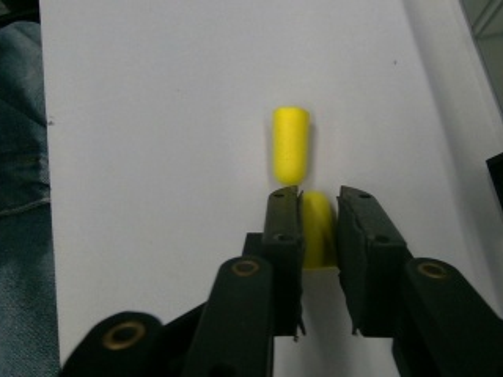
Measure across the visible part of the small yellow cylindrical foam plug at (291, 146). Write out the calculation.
Physical size ≈ 1.1 cm
Opposite edges: (274, 146), (307, 146)
Apparent size = 307 - 274 = 33 px
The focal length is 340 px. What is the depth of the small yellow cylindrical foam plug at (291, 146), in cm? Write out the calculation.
Depth = focal length * physical size / apparent size = 340 * 1.1 / 33 = 11.3 cm
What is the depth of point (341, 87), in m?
0.123
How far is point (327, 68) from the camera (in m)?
0.125
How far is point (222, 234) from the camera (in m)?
0.115
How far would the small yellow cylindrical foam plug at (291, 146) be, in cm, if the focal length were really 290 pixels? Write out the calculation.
Depth = focal length * physical size / apparent size = 290 * 1.1 / 33 = 9.7 cm
